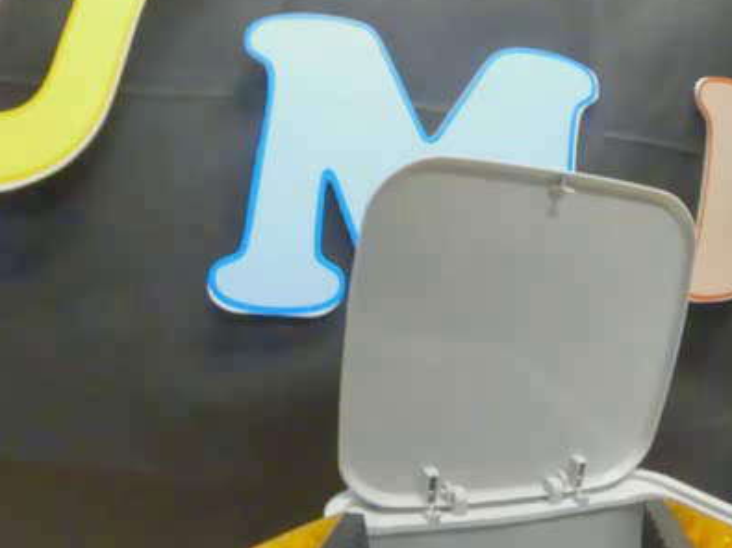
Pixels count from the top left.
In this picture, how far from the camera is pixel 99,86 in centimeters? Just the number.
56.3
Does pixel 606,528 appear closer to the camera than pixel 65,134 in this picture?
Yes.
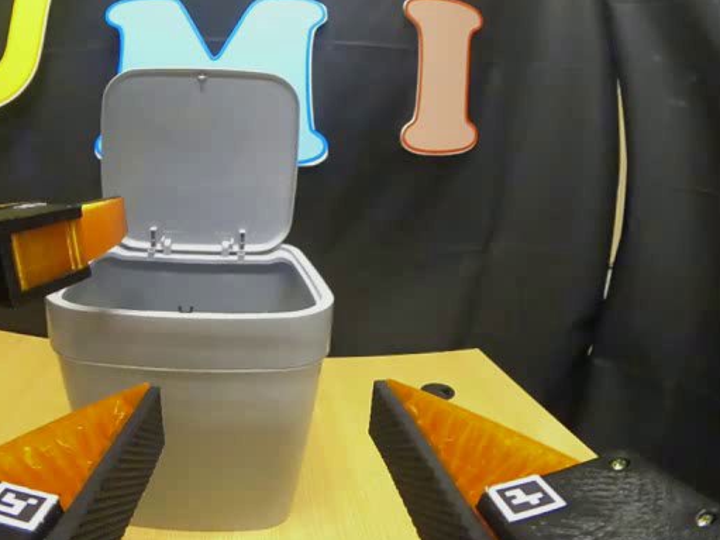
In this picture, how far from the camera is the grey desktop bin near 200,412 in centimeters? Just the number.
29.1
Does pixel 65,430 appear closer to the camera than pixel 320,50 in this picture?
Yes.
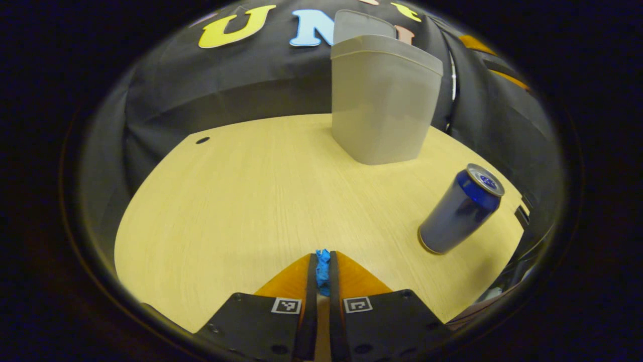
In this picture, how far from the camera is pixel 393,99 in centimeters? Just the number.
22.3
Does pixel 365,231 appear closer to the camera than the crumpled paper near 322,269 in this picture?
No.
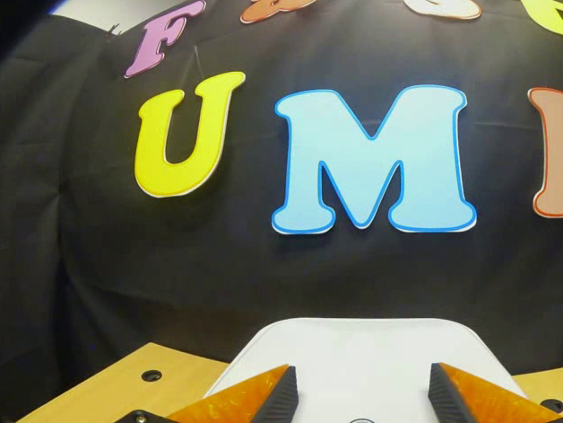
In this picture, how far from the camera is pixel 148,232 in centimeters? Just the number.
61.6
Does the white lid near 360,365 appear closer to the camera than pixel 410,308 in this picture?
Yes.
